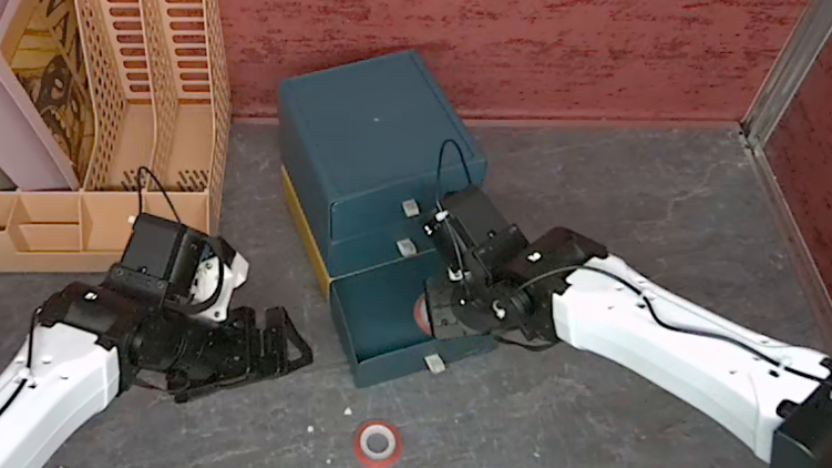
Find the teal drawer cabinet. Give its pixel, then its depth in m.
(368, 149), 0.904 m
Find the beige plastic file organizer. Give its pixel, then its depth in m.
(141, 138), 1.193 m
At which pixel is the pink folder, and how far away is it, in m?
(8, 152), 1.007 m
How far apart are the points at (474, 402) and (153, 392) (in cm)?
40.6
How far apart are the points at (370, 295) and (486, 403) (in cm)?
18.6
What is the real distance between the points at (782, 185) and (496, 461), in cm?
67.2
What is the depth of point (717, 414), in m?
0.52
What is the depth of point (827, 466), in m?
0.45
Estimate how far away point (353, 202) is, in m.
0.85
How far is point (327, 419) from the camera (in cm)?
93.4
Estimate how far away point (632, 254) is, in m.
1.09
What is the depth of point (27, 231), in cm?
103.8
